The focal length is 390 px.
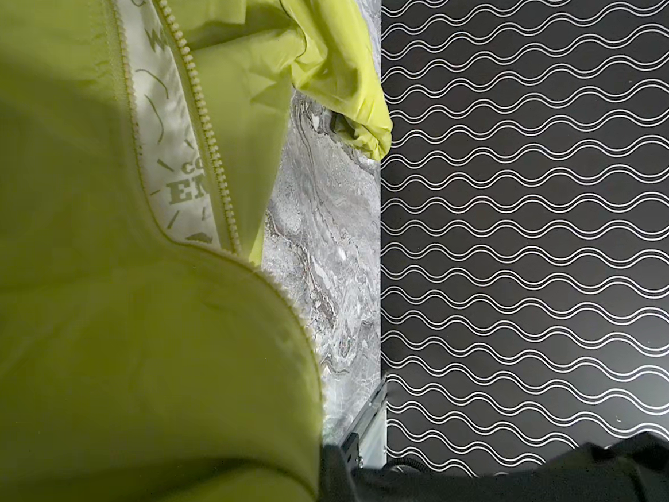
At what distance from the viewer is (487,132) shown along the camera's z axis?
69.2 centimetres

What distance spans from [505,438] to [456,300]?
23.4 cm

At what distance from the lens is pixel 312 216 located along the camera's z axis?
1.494 ft

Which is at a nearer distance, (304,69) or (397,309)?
(304,69)

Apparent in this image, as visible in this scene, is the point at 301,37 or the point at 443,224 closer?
the point at 301,37

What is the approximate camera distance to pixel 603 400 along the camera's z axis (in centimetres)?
64.7

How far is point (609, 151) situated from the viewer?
0.625 metres

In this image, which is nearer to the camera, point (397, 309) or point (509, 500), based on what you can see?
point (509, 500)

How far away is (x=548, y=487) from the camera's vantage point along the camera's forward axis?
11.7cm

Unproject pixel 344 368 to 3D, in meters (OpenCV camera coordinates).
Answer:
(0.012, 0.157, 0.574)

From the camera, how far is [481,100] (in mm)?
694

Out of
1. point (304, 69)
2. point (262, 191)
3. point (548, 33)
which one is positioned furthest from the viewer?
point (548, 33)

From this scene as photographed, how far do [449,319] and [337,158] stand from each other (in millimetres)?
380

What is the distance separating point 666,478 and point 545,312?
603mm

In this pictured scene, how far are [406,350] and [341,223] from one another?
13.25 inches

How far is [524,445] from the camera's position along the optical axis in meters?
0.697

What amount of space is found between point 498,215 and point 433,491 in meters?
0.644

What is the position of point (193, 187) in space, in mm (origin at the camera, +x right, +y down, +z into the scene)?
(-69, -29, 185)

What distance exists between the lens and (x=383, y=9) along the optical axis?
75.1 centimetres

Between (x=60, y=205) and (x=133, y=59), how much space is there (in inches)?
3.02

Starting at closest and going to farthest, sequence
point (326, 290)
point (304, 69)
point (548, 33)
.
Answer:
1. point (304, 69)
2. point (326, 290)
3. point (548, 33)

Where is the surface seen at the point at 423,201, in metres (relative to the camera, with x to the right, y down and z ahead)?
(0.169, -0.091, 0.741)

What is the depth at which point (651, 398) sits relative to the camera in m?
0.622
